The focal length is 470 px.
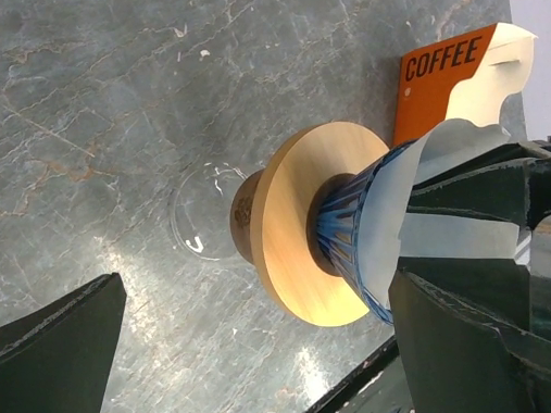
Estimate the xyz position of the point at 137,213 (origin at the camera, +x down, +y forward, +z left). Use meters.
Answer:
(0.005, 0.349, 0.104)

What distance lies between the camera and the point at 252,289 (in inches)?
16.47

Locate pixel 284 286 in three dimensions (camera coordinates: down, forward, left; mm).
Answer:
(43, 252, -4)

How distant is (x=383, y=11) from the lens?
506mm

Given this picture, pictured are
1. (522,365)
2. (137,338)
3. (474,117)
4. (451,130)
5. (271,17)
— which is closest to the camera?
(522,365)

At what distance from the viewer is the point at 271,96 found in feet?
1.379

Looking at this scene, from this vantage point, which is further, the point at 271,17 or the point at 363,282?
the point at 271,17

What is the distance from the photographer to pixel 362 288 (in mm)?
212

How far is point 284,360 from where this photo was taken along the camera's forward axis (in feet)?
1.464

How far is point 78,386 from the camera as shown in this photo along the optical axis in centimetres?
10.8

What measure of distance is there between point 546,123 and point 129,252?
2.223 feet

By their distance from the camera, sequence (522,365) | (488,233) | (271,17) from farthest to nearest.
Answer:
1. (271,17)
2. (488,233)
3. (522,365)

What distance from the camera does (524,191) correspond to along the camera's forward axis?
0.497ft

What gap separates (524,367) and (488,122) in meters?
0.440

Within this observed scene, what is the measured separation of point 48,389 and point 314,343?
0.400 meters

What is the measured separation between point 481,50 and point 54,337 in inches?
16.85

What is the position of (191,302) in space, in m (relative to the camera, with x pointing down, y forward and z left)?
(0.079, 0.381, 0.069)

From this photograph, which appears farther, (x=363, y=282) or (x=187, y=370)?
(x=187, y=370)

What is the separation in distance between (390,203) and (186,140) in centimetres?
21.7

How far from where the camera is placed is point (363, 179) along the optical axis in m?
0.221

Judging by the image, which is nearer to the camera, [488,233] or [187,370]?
[488,233]

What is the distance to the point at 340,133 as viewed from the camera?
27.2 centimetres
